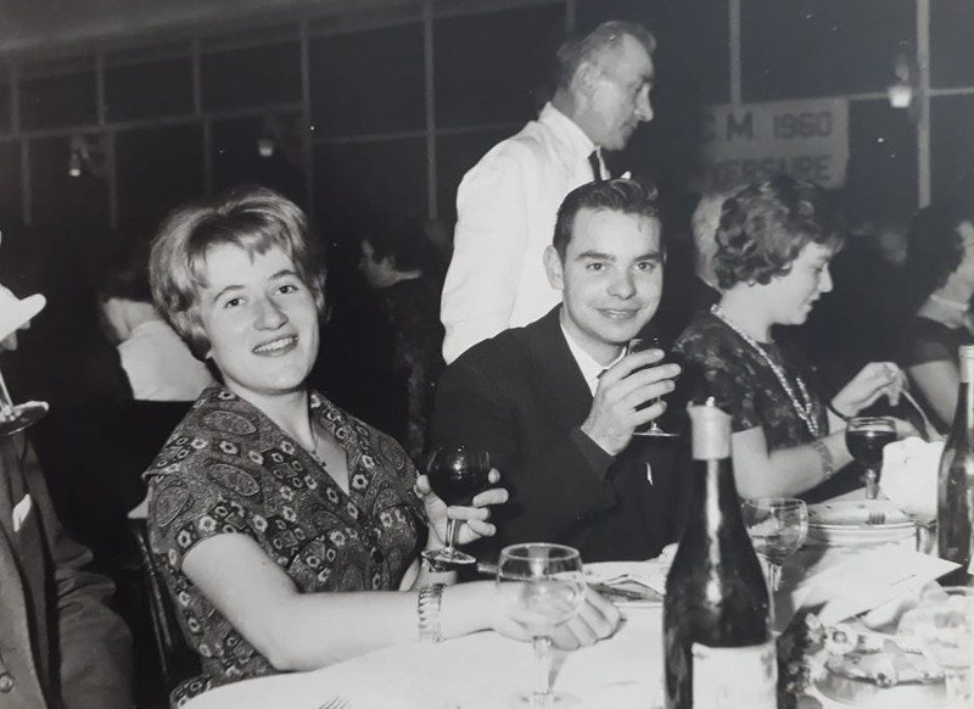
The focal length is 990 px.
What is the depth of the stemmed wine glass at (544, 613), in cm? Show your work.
Opposite edges: (540, 543), (540, 708)
True size ≈ 16.8 cm
Apparent size = 708 - 543 = 165 px
Distance from the camera = focal length * true size / apparent size = 990 * 16.8 / 165 = 100.8 cm
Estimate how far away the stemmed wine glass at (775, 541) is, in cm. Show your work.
Opposite edges: (748, 499), (773, 594)
True size ≈ 12.3 cm
Apparent size = sqrt((773 - 748)^2 + (594 - 499)^2) = 98 px
Distance from the camera = focal length * true size / apparent size = 990 * 12.3 / 98 = 124.3 cm
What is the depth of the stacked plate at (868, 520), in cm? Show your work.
Opposite edges: (808, 522), (915, 522)
True size ≈ 16.7 cm
Apparent size = 915 - 808 = 107 px
Distance from the camera = focal length * true size / apparent size = 990 * 16.7 / 107 = 154.5 cm
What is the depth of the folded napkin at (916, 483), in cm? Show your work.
Opposite edges: (918, 437), (918, 519)
True size ≈ 13.9 cm
Apparent size = 519 - 437 = 82 px
Distance from the camera = focal length * true size / apparent size = 990 * 13.9 / 82 = 167.8 cm
